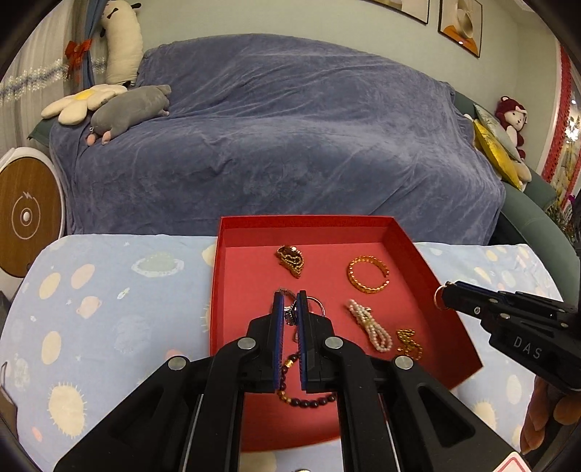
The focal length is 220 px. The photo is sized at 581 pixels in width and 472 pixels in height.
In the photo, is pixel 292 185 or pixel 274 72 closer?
pixel 292 185

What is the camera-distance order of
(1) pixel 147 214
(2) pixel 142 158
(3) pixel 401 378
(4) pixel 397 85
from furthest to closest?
(4) pixel 397 85
(1) pixel 147 214
(2) pixel 142 158
(3) pixel 401 378

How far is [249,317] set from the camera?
0.721ft

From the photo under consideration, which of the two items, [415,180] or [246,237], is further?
[415,180]

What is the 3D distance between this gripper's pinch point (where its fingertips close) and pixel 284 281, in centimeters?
13.2

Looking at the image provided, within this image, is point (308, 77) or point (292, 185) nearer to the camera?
point (292, 185)

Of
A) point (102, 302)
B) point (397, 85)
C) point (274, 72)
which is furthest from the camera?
point (397, 85)

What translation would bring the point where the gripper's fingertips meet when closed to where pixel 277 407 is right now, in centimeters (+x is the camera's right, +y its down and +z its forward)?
(-1.2, 10.4, 2.4)

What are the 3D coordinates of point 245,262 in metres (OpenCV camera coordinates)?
(-0.057, 0.022, 0.275)

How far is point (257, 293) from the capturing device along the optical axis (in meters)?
0.244

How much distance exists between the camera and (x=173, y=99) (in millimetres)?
901

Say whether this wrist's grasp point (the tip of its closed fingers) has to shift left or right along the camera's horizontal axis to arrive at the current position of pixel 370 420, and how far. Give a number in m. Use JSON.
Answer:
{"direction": "right", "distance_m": 0.021}

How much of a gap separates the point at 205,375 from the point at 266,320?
3.9 centimetres

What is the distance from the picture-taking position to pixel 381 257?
0.310 metres

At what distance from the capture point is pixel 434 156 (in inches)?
31.39

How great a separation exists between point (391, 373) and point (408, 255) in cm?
24.5

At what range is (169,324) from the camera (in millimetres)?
200

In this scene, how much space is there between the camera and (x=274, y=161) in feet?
2.223

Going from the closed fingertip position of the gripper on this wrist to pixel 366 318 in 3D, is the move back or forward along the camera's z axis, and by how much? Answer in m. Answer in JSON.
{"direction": "forward", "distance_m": 0.089}

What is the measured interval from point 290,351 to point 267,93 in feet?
3.434

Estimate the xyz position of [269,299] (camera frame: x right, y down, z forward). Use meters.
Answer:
(-0.025, 0.060, 0.240)

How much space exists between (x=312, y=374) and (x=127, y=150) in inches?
35.01

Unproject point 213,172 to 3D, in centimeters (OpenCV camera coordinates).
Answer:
(-25.5, -23.3, 67.6)

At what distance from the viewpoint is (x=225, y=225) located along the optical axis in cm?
26.6

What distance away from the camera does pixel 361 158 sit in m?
0.699

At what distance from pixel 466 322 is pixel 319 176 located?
601 millimetres

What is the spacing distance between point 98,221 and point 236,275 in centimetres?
87.2
